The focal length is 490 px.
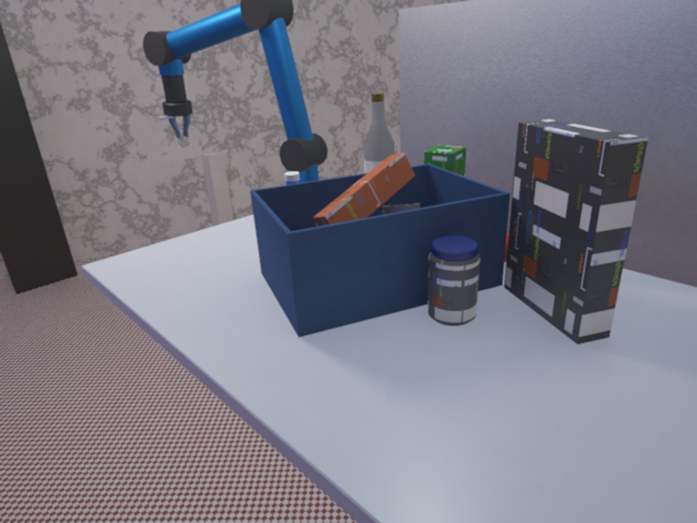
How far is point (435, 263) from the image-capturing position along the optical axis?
2.384 ft

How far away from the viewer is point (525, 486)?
0.481m

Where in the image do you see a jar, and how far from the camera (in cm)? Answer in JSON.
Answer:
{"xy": [453, 280], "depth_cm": 71.9}

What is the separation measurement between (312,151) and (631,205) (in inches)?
31.69

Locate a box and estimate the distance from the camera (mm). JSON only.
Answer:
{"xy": [571, 222], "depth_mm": 666}

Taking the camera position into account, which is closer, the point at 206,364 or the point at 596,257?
the point at 596,257

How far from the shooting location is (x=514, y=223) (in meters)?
0.801

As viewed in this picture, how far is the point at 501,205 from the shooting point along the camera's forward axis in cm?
80.4

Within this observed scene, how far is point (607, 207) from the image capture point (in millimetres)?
615

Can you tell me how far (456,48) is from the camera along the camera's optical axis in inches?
55.43

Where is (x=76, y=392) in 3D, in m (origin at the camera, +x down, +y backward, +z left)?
(0.569, -2.110, 1.181)

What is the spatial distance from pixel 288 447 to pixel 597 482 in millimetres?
321

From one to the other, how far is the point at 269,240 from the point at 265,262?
9.7 cm

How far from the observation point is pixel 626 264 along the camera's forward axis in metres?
1.250

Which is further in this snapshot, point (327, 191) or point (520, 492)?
point (327, 191)

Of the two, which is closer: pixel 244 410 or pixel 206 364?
pixel 244 410

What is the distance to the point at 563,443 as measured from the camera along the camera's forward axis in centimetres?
52.9

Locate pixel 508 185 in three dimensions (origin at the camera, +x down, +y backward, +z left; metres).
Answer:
(-0.223, -1.425, -0.468)

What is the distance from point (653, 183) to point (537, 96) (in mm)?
361
